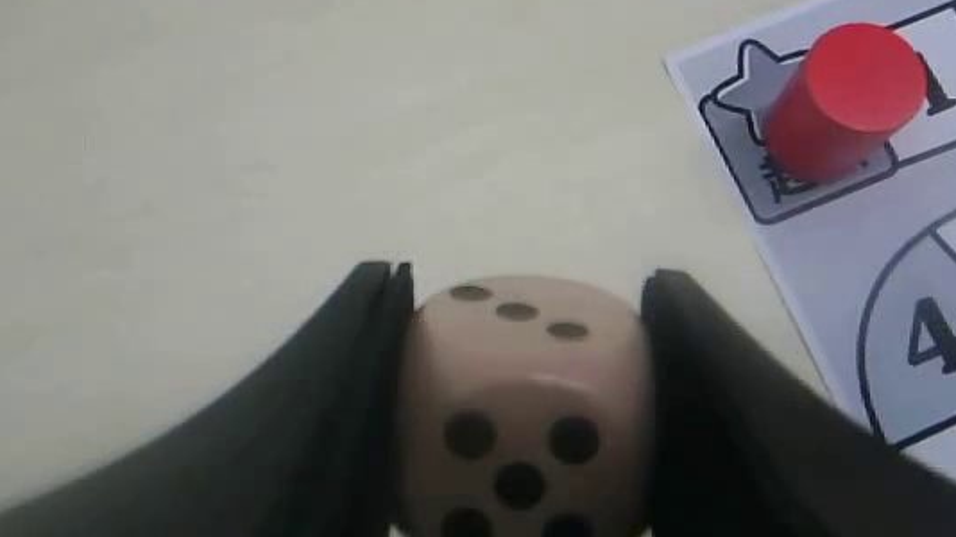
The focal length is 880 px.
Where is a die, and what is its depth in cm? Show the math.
Pixel: (523, 437)
Endpoints: (398, 434), (648, 434)
Size in pixels = 648 − 398 = 250 px
True size ≈ 2.9 cm
Depth = focal length × true size / size in pixels = 880 × 2.9 / 250 = 10.2 cm
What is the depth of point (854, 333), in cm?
28.1
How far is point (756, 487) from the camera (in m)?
0.07
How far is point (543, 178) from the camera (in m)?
0.30
